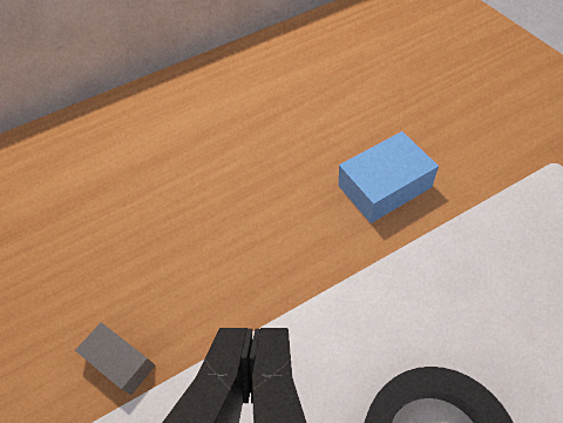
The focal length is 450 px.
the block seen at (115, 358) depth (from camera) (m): 0.38
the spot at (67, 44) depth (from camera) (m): 0.55
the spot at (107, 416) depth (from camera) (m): 0.38
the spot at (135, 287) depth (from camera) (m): 0.44
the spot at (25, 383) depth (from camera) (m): 0.40
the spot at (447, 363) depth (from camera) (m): 0.37
